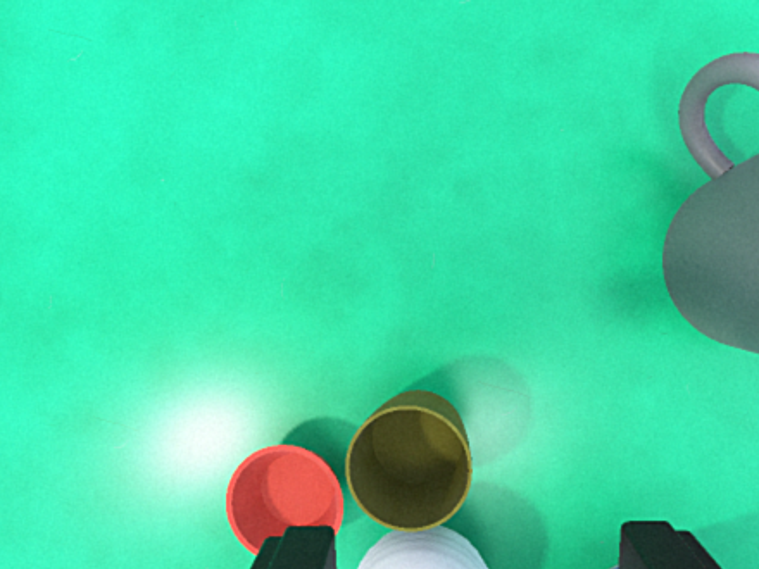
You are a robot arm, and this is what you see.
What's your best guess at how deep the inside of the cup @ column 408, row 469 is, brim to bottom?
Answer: 4 cm.
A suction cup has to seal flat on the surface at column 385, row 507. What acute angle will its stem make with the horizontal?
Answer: 2°.
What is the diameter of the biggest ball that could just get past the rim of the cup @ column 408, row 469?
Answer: 5 cm.
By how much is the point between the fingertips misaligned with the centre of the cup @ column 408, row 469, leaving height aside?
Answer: 3 cm.
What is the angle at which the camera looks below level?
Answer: 80°.
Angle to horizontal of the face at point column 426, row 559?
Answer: 62°.
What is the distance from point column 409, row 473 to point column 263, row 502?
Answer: 8 cm.
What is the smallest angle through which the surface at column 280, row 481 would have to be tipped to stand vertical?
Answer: 90°.
